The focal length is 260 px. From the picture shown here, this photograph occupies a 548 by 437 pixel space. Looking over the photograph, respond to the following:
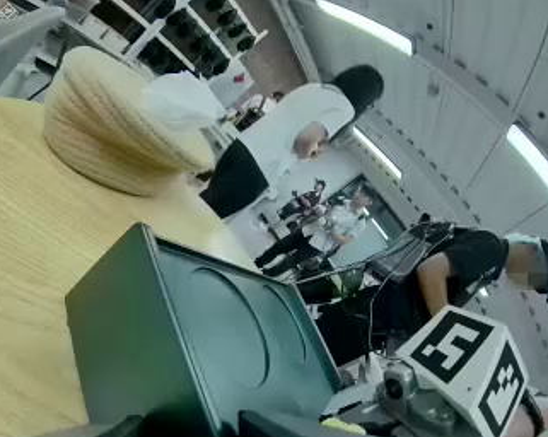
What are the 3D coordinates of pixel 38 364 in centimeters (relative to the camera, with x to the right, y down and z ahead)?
(-11.5, 6.8, 7.8)

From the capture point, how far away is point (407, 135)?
14.395ft

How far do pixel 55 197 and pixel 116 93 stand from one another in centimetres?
10.7

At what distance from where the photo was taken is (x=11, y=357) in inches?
2.64

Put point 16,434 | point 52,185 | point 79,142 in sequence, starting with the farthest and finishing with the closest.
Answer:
point 79,142 > point 52,185 > point 16,434

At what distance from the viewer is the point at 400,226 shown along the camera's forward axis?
6313 millimetres

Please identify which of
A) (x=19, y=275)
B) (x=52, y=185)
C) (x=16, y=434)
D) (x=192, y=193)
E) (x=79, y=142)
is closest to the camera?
(x=16, y=434)

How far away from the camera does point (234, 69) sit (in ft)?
11.447

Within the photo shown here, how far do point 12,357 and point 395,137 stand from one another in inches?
206.87

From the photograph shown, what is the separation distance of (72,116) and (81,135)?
0.020 m

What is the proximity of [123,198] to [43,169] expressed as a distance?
0.324ft

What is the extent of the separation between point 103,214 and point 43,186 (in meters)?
0.062

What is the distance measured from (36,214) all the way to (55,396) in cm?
13.5

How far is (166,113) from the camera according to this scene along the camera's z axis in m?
0.273

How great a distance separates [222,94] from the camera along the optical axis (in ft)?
12.136

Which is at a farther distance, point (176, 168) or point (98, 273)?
point (176, 168)

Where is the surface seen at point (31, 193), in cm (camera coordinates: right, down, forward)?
(-18.1, -3.3, 14.7)

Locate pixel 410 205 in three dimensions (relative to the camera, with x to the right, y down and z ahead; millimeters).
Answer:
(3099, -387, 6084)

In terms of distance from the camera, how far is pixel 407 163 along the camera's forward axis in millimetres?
4826

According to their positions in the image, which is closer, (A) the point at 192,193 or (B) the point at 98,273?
(B) the point at 98,273

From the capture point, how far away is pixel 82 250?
16.0 centimetres

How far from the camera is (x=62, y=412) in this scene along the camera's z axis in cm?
7.2

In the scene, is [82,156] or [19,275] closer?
[19,275]
